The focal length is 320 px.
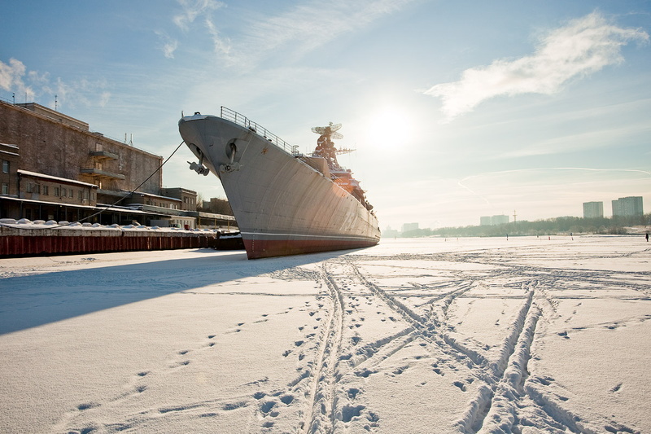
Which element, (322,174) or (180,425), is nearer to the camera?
(180,425)

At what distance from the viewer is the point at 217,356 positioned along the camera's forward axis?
10.8ft

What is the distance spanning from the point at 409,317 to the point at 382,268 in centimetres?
706

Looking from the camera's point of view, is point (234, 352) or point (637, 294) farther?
point (637, 294)

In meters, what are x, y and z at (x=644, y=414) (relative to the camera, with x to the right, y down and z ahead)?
(2.19, 1.36, 2.21)

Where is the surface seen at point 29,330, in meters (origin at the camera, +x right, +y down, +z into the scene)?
(-3.79, 1.46, 4.11)

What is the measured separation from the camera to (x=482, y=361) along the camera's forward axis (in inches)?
122

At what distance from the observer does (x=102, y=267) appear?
1220 cm

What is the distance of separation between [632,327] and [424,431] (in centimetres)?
390

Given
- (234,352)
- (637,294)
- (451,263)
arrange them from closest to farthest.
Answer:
(234,352), (637,294), (451,263)

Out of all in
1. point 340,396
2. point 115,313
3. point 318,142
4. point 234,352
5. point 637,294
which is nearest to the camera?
point 340,396

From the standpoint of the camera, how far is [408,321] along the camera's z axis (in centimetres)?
455

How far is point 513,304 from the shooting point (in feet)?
18.0

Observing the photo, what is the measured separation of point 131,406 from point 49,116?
48038 mm

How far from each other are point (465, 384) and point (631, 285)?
24.3 feet

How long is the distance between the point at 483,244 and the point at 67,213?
148 feet

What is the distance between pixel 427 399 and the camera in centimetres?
247

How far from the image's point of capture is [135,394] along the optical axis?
2473mm

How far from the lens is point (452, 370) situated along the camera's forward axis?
2975 mm

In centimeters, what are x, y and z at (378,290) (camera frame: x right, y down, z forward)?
(118, 162, 709)

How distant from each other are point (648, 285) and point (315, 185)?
1416 centimetres

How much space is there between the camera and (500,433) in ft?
6.71
